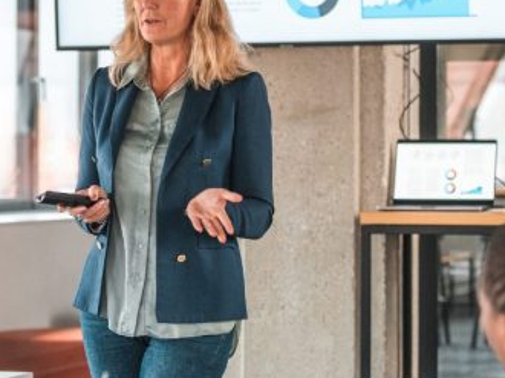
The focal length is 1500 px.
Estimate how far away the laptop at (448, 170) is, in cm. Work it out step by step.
Edges: (389, 174), (497, 174)
Physical span ≈ 36.0 cm
Span in the image = 497 − 389 = 108 px
Depth = focal length × physical span / span in the image = 1500 × 36.0 / 108 = 500.0 cm
